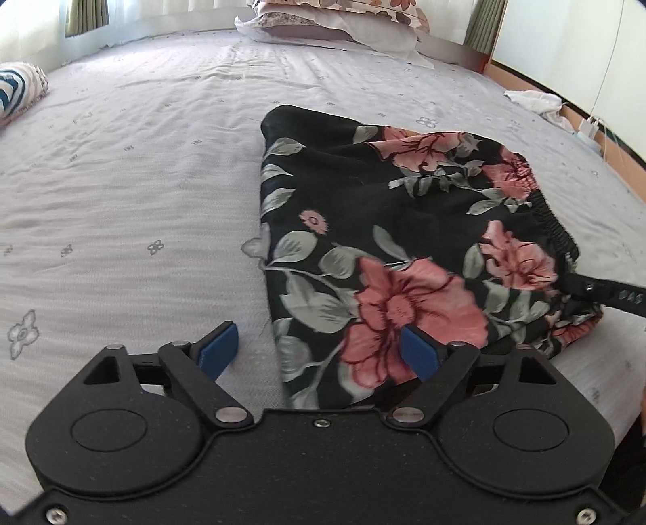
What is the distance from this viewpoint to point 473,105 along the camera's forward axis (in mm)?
672

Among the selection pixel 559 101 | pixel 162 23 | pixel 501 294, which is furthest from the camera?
pixel 162 23

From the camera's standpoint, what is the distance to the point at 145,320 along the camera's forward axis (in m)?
0.152

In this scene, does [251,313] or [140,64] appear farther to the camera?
[140,64]

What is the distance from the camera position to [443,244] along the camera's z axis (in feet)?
0.744

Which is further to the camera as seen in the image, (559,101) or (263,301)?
(559,101)

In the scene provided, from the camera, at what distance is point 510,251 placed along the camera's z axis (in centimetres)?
22.5

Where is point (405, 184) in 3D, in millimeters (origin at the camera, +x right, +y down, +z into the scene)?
(74, -62, 258)

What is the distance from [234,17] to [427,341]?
1658 mm

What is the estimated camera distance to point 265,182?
0.216 metres

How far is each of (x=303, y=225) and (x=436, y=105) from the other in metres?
0.552

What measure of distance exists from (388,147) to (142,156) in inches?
10.32

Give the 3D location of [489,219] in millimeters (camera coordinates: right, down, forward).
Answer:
(156, -33, 250)

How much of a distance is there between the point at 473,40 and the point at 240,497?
80.20 inches

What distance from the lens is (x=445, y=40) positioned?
133.0 cm

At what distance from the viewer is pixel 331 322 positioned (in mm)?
156

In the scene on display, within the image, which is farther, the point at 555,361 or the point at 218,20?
the point at 218,20

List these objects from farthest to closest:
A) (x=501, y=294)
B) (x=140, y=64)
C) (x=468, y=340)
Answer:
1. (x=140, y=64)
2. (x=501, y=294)
3. (x=468, y=340)

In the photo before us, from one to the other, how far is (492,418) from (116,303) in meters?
0.195

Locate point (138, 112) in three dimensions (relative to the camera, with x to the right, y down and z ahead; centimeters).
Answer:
(-27.7, -21.5, 35.5)

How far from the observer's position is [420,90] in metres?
0.663

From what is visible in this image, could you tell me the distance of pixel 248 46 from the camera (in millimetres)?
829

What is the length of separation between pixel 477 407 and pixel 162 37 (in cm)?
173.4
